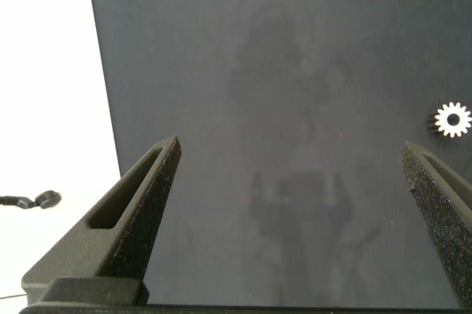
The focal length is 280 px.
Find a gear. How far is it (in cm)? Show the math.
Pixel: (454, 119)
Edge pixels: (444, 135), (460, 106)
Size in the image = √((460 − 444)² + (135 − 106)²) = 33 px
True size ≈ 4.1 cm
Depth = focal length × true size / size in the image = 280 × 4.1 / 33 = 34.8 cm
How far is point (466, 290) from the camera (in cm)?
8.2
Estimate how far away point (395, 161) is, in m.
0.38
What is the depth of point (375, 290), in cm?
37.5
